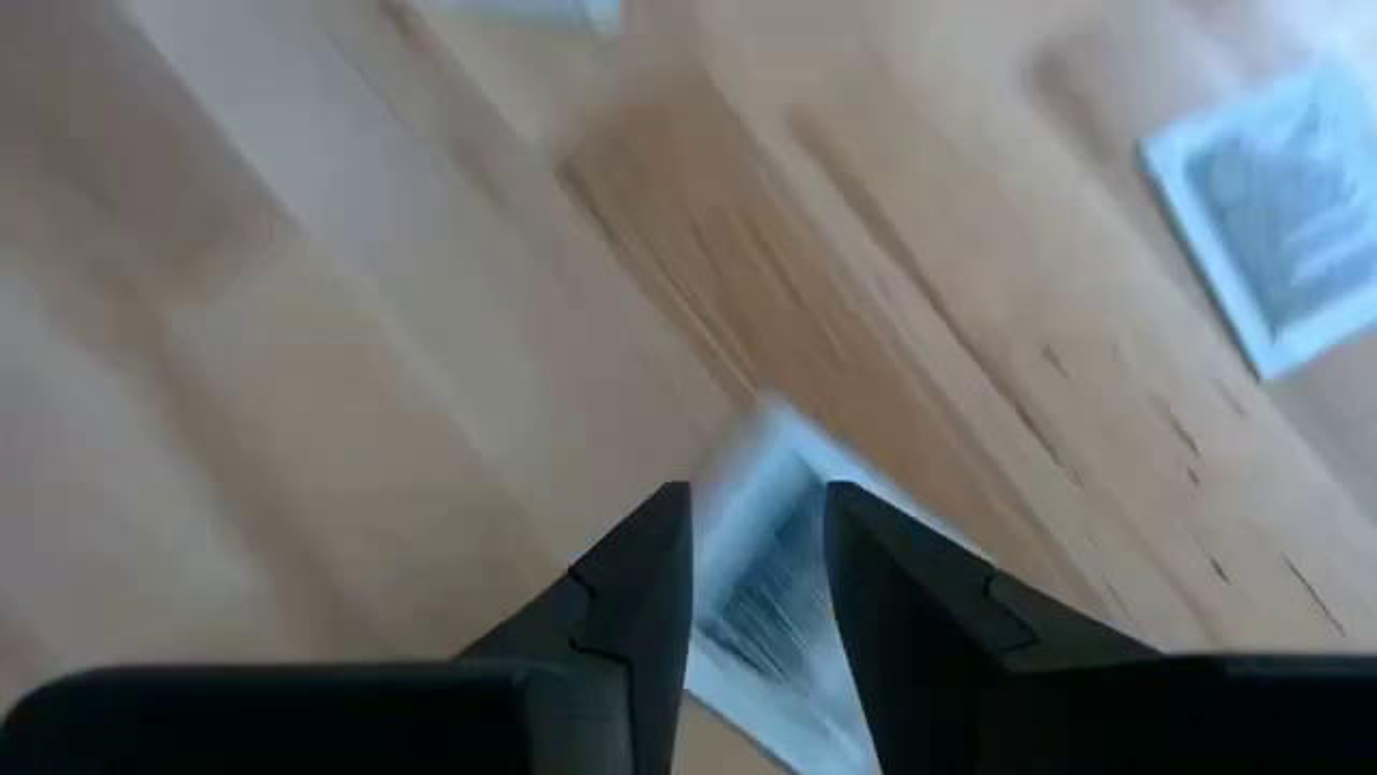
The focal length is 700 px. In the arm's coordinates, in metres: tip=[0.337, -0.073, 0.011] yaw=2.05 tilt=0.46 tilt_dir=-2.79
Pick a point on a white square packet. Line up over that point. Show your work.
White square packet: pixel (758, 565)
Where the gripper would land: (751, 501)
Gap right in the image ~ 0.001 m
Gap up in the image ~ -0.011 m
Image right, in the arm's axes = (cos(yaw), sin(yaw)) = (cos(2.05), sin(2.05)) = (-0.461, 0.887)
Image up, in the arm's axes = (-sin(yaw), cos(yaw)) = (-0.887, -0.461)
Move = gap right * image right + gap up * image up = 0.001 * (-0.461, 0.887) + (-0.011) * (-0.887, -0.461) = (0.009, 0.006) m
New position = tip + move = (0.337, -0.073) + (0.009, 0.006) = (0.346, -0.067) m
Distance to move = sqrt(0.009**2 + 0.006**2) = 0.011 m
Already lined up (within 0.02 m)? 0.011 < 0.02, so yes
